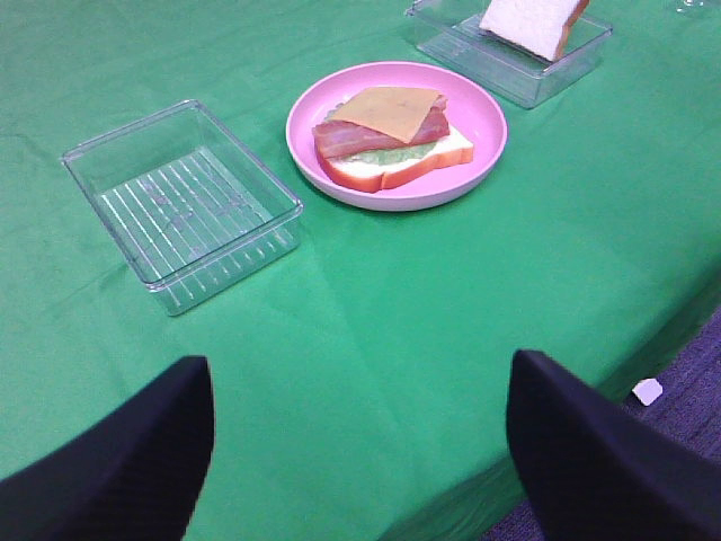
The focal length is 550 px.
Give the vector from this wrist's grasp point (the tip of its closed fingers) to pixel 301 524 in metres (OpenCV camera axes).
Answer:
(-0.034, 0.134, 0.212)

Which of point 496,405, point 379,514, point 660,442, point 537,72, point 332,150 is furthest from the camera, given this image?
point 537,72

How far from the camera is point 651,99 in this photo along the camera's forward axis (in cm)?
59.9

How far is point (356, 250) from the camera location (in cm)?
47.0

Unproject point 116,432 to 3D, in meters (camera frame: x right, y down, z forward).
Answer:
(-0.037, 0.028, 0.085)

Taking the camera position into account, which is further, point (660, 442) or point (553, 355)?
point (553, 355)

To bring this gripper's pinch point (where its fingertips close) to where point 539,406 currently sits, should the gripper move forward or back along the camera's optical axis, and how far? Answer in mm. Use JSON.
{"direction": "back", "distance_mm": 18}

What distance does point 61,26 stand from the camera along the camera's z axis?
73.7 centimetres

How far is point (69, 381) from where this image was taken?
0.398 meters

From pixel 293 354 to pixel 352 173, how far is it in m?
0.178

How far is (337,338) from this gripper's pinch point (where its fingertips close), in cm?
29.7

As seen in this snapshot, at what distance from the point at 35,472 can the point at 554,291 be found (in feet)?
1.360

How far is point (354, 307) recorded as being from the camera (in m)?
0.433

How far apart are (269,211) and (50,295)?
188mm

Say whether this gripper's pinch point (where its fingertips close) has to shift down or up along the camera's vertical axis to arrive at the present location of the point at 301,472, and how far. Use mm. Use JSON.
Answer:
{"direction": "down", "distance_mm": 111}

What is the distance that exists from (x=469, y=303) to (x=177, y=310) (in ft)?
0.740

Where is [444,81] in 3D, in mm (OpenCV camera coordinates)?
(91, -173, 588)

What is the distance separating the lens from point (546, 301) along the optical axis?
0.433 meters

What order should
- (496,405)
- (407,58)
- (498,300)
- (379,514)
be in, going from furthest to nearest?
(407,58)
(498,300)
(496,405)
(379,514)

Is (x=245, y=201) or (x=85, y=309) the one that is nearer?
(x=85, y=309)

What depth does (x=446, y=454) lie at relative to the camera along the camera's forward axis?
0.359 m

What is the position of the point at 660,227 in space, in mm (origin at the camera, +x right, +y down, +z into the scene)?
(260, -16, 482)

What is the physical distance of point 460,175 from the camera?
52.3 cm

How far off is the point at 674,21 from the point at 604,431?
78.0 cm

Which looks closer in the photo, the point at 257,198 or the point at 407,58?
the point at 257,198

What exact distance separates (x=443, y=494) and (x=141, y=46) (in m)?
0.623

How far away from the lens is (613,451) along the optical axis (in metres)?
0.079
